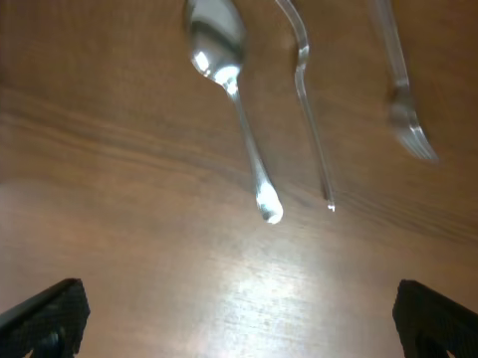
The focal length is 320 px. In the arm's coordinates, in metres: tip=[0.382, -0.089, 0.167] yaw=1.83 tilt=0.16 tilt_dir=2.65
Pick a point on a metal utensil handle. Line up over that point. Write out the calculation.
Metal utensil handle: at (397, 75)
Going straight down, the gripper lands at: (213, 153)
Gap right in the picture ≈ 0.149 m
Gap up in the picture ≈ 0.063 m
Picture right, in the arm's axes = (cos(yaw), sin(yaw)) = (cos(1.83), sin(1.83)) = (-0.256, 0.967)
Picture up, in the arm's axes = (-sin(yaw), cos(yaw)) = (-0.967, -0.256)
Move = gap right * picture right + gap up * picture up = 0.149 * (-0.256, 0.967) + 0.063 * (-0.967, -0.256) = (-0.099, 0.128) m
Goal = tip + move = (0.382, -0.089) + (-0.099, 0.128) = (0.283, 0.039) m
Length of the move = sqrt((-0.099)^2 + 0.128^2) = 0.162 m
Lined up already (within 0.02 m)? 0.162 >= 0.02, so no
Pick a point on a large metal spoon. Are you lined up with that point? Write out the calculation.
Large metal spoon: at (216, 31)
Going straight down, the gripper lands at: (213, 153)
Gap right in the picture ≈ 0.003 m
Gap up in the picture ≈ 0.092 m
Picture right, in the arm's axes = (cos(yaw), sin(yaw)) = (cos(1.83), sin(1.83)) = (-0.256, 0.967)
Picture up, in the arm's axes = (-sin(yaw), cos(yaw)) = (-0.967, -0.256)
Move = gap right * picture right + gap up * picture up = 0.003 * (-0.256, 0.967) + 0.092 * (-0.967, -0.256) = (-0.090, -0.021) m
Goal = tip + move = (0.382, -0.089) + (-0.090, -0.021) = (0.292, -0.110) m
Length of the move = sqrt((-0.090)^2 + (-0.021)^2) = 0.092 m
Lined up (within 0.02 m)? 0.092 >= 0.02, so no
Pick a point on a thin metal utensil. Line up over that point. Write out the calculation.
Thin metal utensil: at (301, 36)
Going straight down, the gripper lands at: (213, 153)
Gap right in the picture ≈ 0.066 m
Gap up in the picture ≈ 0.090 m
Picture right, in the arm's axes = (cos(yaw), sin(yaw)) = (cos(1.83), sin(1.83)) = (-0.256, 0.967)
Picture up, in the arm's axes = (-sin(yaw), cos(yaw)) = (-0.967, -0.256)
Move = gap right * picture right + gap up * picture up = 0.066 * (-0.256, 0.967) + 0.090 * (-0.967, -0.256) = (-0.104, 0.041) m
Goal = tip + move = (0.382, -0.089) + (-0.104, 0.041) = (0.278, -0.048) m
Length of the move = sqrt((-0.104)^2 + 0.041^2) = 0.112 m
Lined up already (within 0.02 m)? 0.112 >= 0.02, so no
